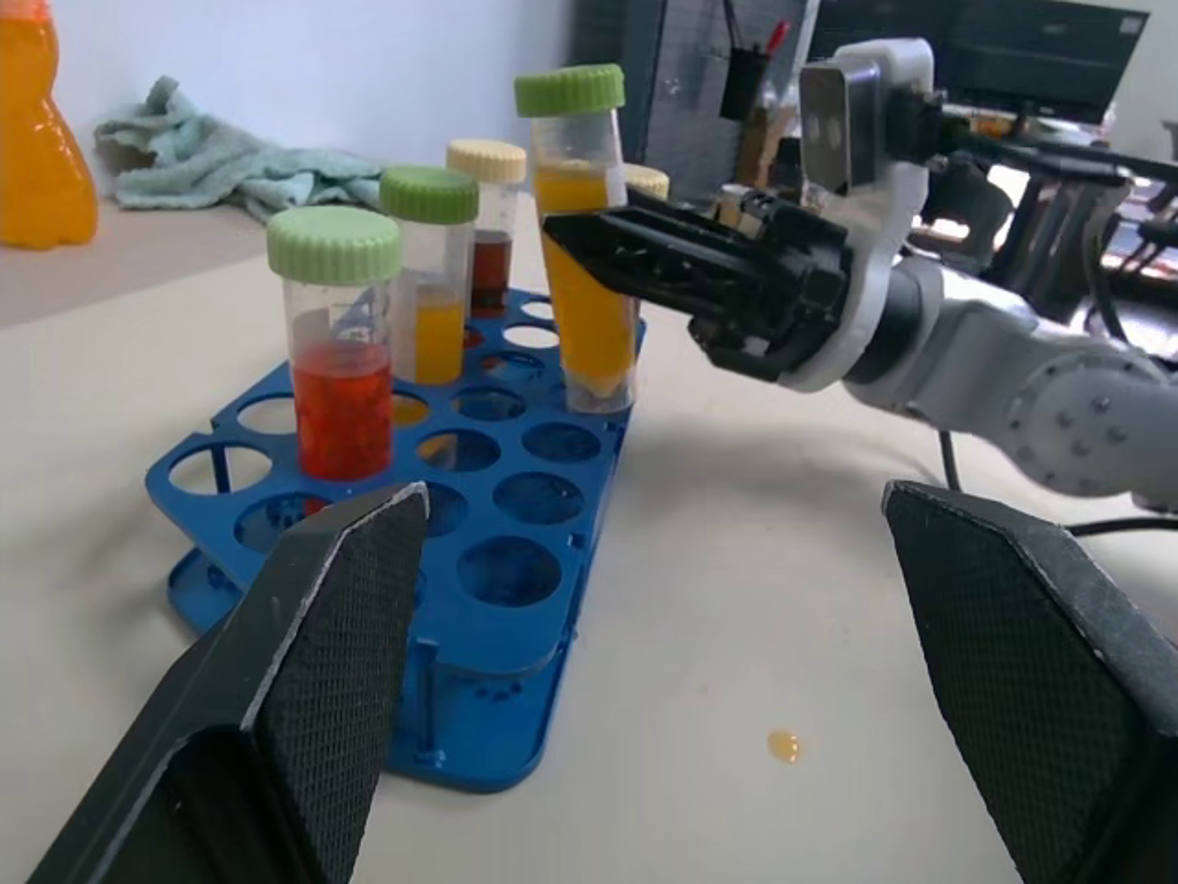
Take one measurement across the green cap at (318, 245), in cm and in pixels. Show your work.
Real span ≈ 3.3 cm
Edge pixels: (267, 245), (400, 245)
Apparent span = 400 − 267 = 133 px
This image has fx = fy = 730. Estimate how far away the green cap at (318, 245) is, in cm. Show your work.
Distance = focal length × real span / apparent span = 730 × 3.3 / 133 = 18.1 cm
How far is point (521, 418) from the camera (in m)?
0.266
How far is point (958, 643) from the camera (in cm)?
8.3
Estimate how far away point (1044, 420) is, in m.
0.274
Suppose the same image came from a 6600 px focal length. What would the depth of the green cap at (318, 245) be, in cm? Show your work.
Distance = focal length × real span / apparent span = 6600 × 3.3 / 133 = 163.8 cm
